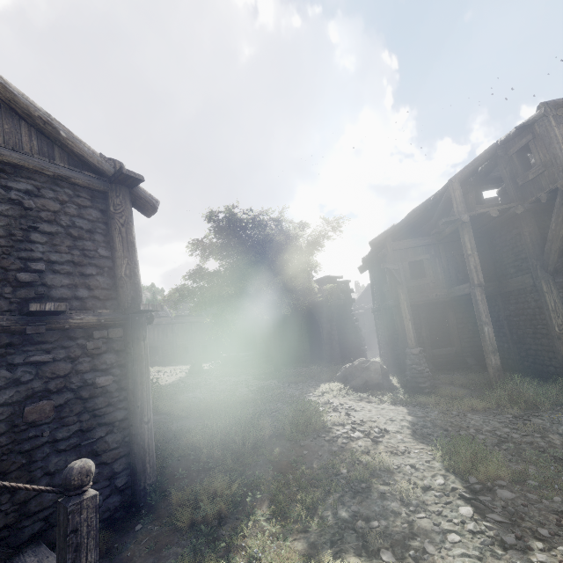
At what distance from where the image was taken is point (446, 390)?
34.3 feet

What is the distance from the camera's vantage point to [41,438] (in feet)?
14.3

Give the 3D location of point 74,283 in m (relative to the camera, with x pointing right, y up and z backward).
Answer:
(-3.83, -0.04, -5.21)

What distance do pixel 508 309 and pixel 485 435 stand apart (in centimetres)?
826

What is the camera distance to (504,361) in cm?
1350

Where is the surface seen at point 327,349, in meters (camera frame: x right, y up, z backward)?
(3.56, -5.25, -21.67)

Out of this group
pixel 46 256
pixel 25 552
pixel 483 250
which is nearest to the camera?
pixel 25 552

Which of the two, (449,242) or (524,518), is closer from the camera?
(524,518)

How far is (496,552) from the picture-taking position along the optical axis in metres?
3.51

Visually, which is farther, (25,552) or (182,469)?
(182,469)

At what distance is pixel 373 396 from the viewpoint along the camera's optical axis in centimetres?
1016

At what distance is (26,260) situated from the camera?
15.5ft

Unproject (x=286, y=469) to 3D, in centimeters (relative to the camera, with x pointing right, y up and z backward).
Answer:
(10, -382, -572)

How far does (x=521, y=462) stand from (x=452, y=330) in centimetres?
1045

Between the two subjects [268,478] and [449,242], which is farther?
[449,242]

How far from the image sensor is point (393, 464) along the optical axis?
5.66 meters

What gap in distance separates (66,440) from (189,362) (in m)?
28.6

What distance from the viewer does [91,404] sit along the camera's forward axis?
498 cm

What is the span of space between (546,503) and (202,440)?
6.48 m

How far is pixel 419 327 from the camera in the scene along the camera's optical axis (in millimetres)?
15484

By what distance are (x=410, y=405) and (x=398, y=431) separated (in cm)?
240

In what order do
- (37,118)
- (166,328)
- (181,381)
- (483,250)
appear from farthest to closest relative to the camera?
1. (166,328)
2. (181,381)
3. (483,250)
4. (37,118)

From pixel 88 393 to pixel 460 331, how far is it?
16.5m
